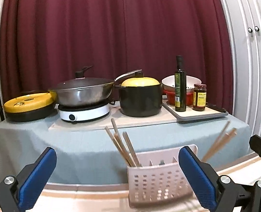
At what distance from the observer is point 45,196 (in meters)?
0.351

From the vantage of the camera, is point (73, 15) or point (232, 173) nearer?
point (232, 173)

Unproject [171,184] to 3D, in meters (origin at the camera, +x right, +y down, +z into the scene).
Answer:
(0.103, 0.192, 0.320)

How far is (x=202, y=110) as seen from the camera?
693 millimetres

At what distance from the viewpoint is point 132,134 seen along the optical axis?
23.35 inches

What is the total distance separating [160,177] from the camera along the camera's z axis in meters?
0.310

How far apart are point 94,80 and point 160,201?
57.1 centimetres

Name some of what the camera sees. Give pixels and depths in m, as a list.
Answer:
- wok (85, 93): 0.599 m
- black pot (140, 98): 0.678 m

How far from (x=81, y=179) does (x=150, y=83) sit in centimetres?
51.8

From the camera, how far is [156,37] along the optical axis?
96.8 cm

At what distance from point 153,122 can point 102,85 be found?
274mm

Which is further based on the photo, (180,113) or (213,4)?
(213,4)

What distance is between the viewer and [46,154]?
91 millimetres

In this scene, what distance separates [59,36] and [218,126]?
112.7 cm

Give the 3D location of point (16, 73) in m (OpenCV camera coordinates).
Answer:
(-0.862, -0.255, 0.876)

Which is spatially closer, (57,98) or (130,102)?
(57,98)

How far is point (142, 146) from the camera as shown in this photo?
54.5cm

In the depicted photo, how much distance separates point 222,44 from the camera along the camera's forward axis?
33.45 inches
